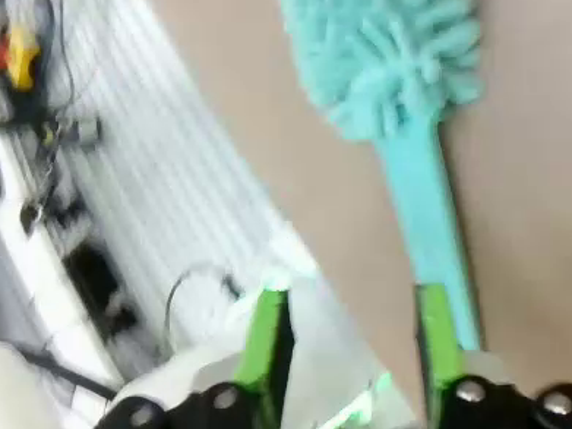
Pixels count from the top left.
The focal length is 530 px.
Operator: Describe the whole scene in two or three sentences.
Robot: A teal duster with a fluffy head and a flat handle lies on a plain tan surface, with two green-tipped gripper fingers reaching in from the bottom edge. To the left is a pale, ridged surface with a dark cable, and some blurry dark and yellow items sit near the left edge.
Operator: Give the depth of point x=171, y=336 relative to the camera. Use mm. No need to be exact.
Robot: 760 millimeters.
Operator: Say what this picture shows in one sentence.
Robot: It is a blurry wrist-camera view of a robot gripper near a fluffy teal cleaning tool on a tan surface.
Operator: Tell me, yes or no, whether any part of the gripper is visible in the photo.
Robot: Yes, two gripper fingers can be seen at the bottom.
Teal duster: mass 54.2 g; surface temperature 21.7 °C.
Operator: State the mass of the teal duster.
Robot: 54.2 g
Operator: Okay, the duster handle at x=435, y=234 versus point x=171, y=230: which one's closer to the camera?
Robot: The duster handle at x=435, y=234.
